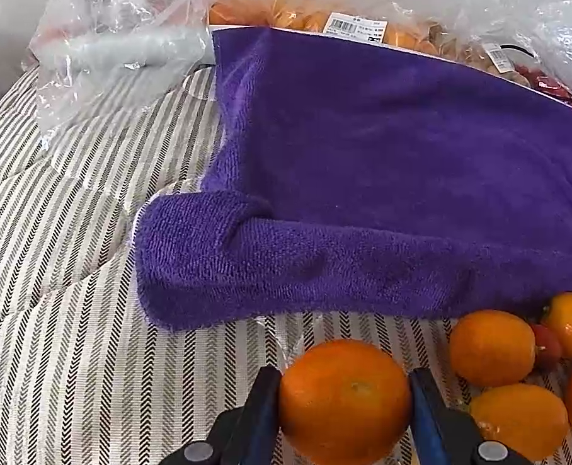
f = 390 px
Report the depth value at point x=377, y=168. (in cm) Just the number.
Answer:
21.8
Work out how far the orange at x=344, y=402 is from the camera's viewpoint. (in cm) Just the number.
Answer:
9.3
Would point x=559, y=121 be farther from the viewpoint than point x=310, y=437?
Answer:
yep
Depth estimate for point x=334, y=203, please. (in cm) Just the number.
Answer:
19.1
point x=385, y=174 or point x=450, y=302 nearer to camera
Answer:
point x=450, y=302
